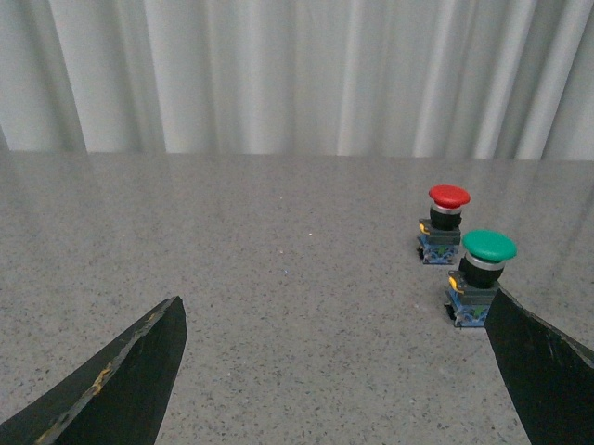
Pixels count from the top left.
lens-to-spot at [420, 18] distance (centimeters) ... 58
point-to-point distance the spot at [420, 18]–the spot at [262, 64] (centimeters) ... 26
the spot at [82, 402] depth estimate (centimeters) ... 6
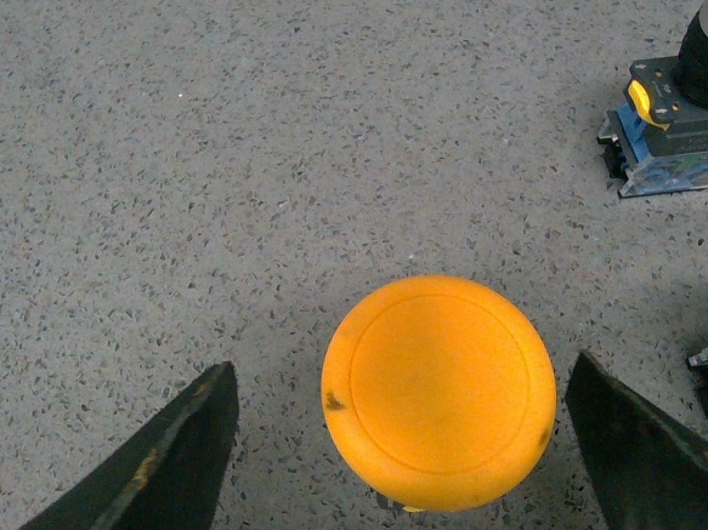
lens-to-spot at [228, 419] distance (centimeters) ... 9
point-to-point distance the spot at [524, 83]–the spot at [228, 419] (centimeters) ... 18
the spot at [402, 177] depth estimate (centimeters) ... 18
